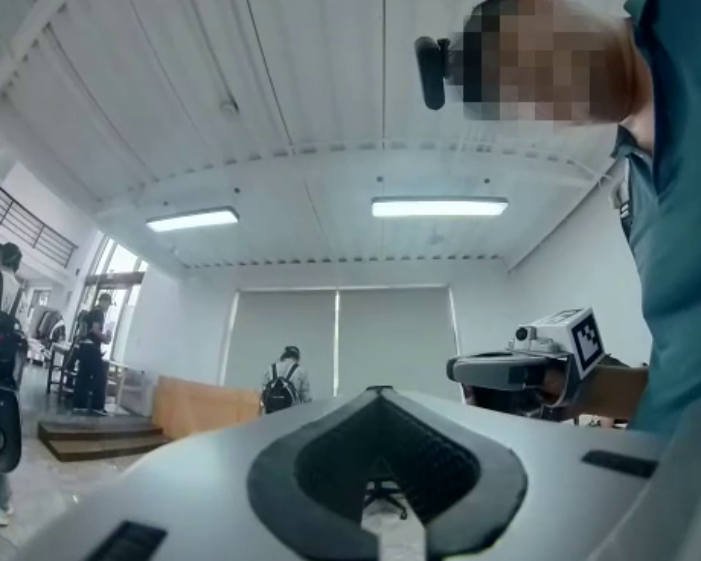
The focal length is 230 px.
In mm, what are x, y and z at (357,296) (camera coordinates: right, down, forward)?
(104, 249, 3516)

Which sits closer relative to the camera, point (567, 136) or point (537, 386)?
point (537, 386)

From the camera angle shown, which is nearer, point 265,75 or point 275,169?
point 265,75

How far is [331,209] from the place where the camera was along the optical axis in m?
2.40

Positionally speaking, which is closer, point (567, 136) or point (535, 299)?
point (567, 136)

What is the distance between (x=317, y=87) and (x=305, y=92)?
0.294 feet

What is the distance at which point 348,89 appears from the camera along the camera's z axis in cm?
123.9

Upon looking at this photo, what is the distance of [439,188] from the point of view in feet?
6.57

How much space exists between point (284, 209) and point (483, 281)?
300.3cm

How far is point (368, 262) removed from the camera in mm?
3551

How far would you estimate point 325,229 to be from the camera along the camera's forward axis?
107.66 inches

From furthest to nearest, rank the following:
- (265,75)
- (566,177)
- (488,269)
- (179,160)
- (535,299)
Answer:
(488,269), (535,299), (179,160), (566,177), (265,75)

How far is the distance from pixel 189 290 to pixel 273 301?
1627 mm

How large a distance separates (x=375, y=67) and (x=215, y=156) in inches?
58.19

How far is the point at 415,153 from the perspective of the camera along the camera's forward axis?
166.8cm

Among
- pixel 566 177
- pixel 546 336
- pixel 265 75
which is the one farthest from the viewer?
pixel 566 177

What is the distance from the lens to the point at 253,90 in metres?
1.23

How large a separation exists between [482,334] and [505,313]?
0.51 metres

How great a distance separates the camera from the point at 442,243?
2.94 metres

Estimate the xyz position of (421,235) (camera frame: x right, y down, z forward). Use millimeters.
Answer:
(896, -573, 2789)

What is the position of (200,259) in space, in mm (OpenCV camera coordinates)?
(-2533, -334, 3548)

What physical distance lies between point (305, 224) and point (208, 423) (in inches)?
122.22

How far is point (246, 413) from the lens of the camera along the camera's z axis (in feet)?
9.29
